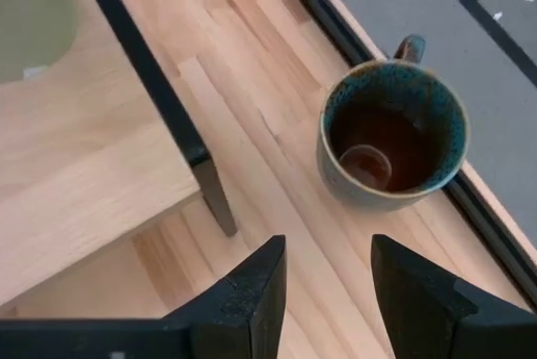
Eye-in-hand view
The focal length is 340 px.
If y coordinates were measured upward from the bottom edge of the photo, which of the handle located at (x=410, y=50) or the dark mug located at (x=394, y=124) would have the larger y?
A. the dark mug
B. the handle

B

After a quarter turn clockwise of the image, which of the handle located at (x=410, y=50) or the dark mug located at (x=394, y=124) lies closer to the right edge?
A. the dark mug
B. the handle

B

